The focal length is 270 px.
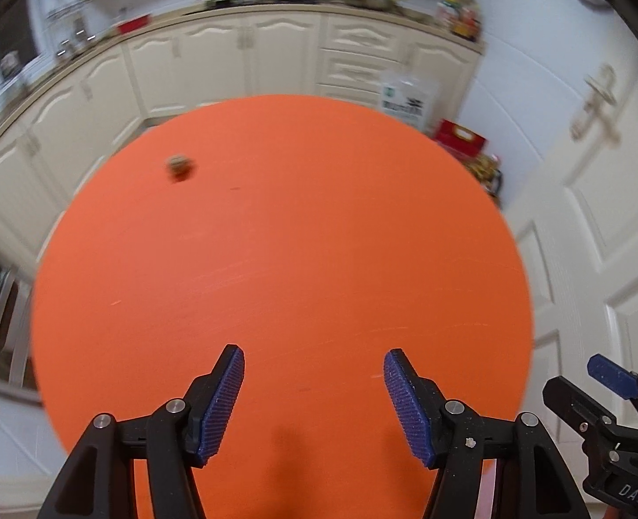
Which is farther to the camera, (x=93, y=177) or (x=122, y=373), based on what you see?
(x=93, y=177)

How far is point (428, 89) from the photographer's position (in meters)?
1.168

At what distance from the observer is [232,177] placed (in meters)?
0.288

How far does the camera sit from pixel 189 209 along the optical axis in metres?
0.260

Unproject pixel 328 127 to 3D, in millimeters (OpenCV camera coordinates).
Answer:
(14, -183, 355)

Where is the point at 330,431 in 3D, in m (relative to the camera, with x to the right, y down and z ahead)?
(0.009, 0.117, 0.163)

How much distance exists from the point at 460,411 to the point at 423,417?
0.013 m

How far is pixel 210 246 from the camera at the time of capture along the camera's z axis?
0.777 ft

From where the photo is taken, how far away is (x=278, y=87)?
137.2 centimetres

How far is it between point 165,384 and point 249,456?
0.082m

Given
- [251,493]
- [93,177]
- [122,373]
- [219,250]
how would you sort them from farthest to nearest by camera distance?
[93,177]
[219,250]
[122,373]
[251,493]

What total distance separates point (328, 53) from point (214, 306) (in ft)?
4.828

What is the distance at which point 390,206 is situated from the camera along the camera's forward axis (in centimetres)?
28.1

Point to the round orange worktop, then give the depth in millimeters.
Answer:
(285,256), 237 millimeters

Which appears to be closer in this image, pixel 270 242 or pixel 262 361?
pixel 262 361

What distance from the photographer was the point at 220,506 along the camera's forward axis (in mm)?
123

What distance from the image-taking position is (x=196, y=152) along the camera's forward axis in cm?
31.4

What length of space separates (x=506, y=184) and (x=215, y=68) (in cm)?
159.4
